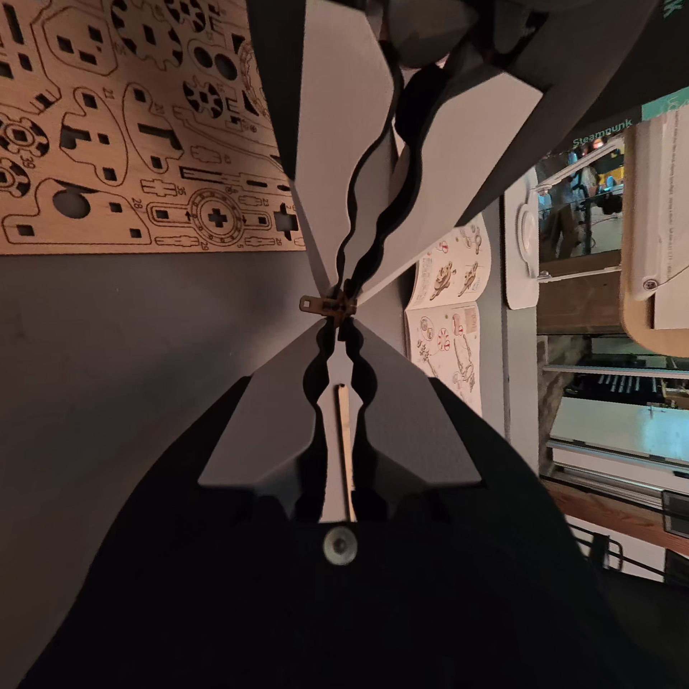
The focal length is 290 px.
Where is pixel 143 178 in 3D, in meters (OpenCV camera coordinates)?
(-0.079, -0.065, 0.113)

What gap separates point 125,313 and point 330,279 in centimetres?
8.1

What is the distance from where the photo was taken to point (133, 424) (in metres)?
0.12

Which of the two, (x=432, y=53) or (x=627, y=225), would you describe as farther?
(x=627, y=225)

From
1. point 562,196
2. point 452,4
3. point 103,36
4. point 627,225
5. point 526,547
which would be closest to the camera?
point 526,547

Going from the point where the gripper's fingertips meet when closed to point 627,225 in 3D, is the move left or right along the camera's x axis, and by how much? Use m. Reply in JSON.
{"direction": "right", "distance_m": 0.305}

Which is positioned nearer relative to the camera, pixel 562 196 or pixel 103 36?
pixel 103 36

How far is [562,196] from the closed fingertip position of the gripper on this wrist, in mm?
4513

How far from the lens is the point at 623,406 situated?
3758mm

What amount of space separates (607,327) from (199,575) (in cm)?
282.9

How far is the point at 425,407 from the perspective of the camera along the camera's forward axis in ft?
0.27

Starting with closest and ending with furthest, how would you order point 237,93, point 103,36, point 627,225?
point 103,36, point 237,93, point 627,225

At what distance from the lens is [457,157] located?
0.09 m

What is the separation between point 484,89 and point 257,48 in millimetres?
59

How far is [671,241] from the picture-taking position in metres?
0.29

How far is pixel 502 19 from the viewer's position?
6.6 centimetres

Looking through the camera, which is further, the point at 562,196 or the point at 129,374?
the point at 562,196

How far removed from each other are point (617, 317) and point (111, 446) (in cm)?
281.3

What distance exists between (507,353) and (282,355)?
40.5 cm

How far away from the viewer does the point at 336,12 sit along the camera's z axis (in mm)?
67

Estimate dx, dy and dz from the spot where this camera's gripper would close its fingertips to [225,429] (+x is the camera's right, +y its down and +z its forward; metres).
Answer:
(-0.030, 0.036, -0.077)

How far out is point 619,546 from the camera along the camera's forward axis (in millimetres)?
1896

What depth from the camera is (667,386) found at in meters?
3.99

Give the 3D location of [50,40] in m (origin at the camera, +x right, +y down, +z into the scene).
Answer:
(-0.097, -0.100, 0.095)

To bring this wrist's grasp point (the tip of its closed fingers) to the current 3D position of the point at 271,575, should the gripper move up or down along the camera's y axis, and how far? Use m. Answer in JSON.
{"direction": "down", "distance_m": 0.050}

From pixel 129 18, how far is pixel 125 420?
0.502ft

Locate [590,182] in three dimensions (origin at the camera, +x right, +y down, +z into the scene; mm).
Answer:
(3358, -2215, 3952)
